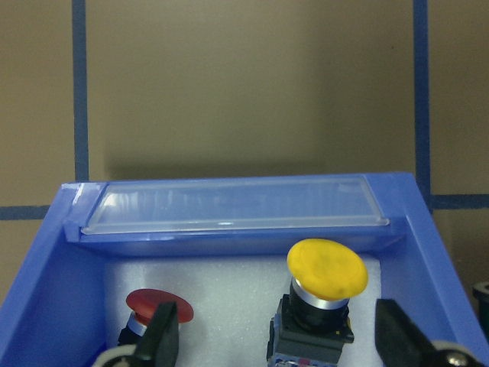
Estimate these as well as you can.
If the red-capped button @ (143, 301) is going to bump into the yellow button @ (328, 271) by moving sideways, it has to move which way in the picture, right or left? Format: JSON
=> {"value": "right"}
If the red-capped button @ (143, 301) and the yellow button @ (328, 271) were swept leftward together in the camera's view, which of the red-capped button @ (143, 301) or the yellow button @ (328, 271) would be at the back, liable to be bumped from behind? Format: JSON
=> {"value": "the yellow button"}
